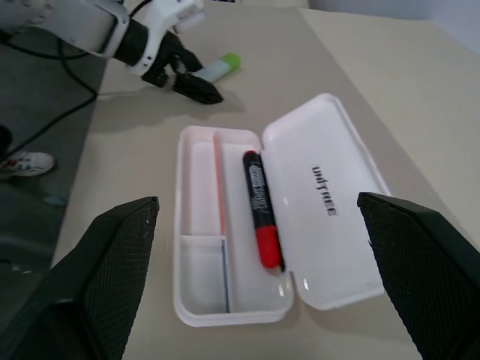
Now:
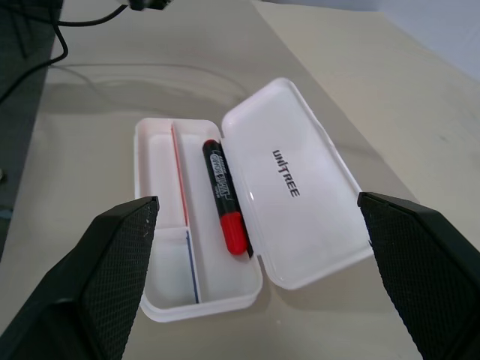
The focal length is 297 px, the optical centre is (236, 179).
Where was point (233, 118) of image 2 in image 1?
[275, 131]
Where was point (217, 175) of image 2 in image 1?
[255, 186]
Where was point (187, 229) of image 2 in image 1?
[223, 238]
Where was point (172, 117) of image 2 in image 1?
[215, 126]
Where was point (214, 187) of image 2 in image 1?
[252, 199]
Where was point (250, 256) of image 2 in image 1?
[282, 271]
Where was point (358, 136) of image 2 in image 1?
[402, 153]
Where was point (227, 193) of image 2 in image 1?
[264, 205]
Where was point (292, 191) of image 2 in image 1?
[329, 210]
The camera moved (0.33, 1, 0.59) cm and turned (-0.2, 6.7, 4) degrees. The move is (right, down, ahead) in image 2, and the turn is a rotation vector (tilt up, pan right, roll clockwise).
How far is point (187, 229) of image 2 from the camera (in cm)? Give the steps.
Match in image 1: (223, 238)
Lens distortion: small
Corrected for the turn = (223, 238) rotated by (0.2, -6.7, -4) degrees = (192, 240)
Disparity in y = 240 − 229 = 11 px
Pixels from centre = 240 − 179 = 61 px
Depth = (focal length × move down − pixels from centre × move ahead) / disparity = (297 × 1 − 61 × 0.59) / 11 = (297 − 35.99) / 11 = 261.01 / 11 = 23.7 cm
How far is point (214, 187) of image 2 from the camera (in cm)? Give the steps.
Match in image 1: (252, 199)
Lens distortion: small
Corrected for the turn = (252, 199) rotated by (0.2, -6.7, -4) degrees = (219, 198)
Disparity in y = 198 − 187 = 11 px
Pixels from centre = 198 − 179 = 19 px
Depth = (focal length × move down − pixels from centre × move ahead) / disparity = (297 × 1 − 19 × 0.59) / 11 = (297 − 11.21) / 11 = 285.79 / 11 = 26.0 cm
